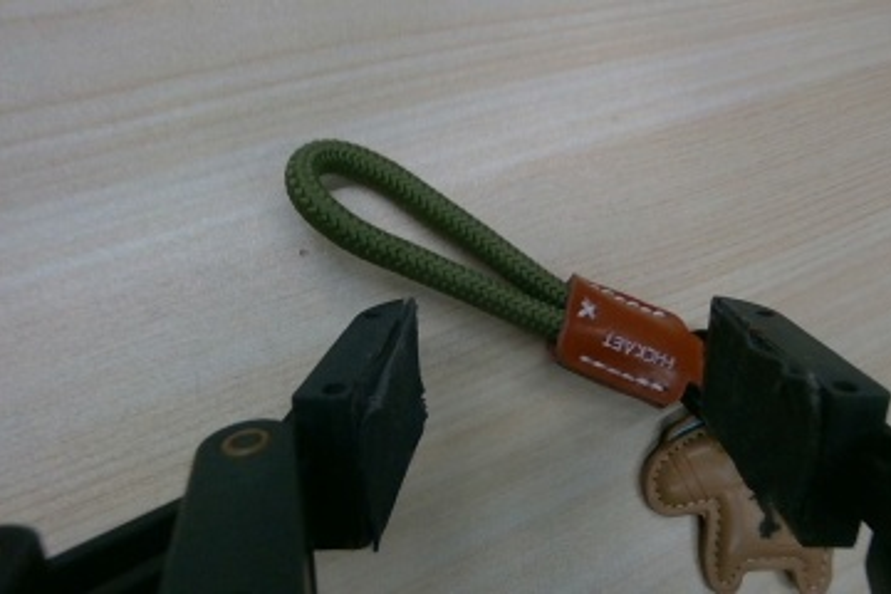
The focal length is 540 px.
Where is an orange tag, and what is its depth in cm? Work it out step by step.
Position in the image: (627, 345)
Endpoints: (612, 388), (645, 305)
Apparent size = sqrt((645 - 612)**2 + (388 - 305)**2) = 89 px
Real size ~ 2.1 cm
Distance = focal length * real size / apparent size = 540 * 2.1 / 89 = 12.7 cm
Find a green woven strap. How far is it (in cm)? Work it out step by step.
Position in the image: (528, 303)
Endpoints: (288, 165), (564, 303)
Apparent size = sqrt((564 - 288)**2 + (303 - 165)**2) = 309 px
Real size ~ 6.7 cm
Distance = focal length * real size / apparent size = 540 * 6.7 / 309 = 11.7 cm
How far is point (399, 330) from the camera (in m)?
0.086
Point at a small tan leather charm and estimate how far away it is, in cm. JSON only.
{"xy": [691, 481], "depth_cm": 12.8}
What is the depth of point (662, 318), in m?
0.125
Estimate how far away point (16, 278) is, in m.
0.106
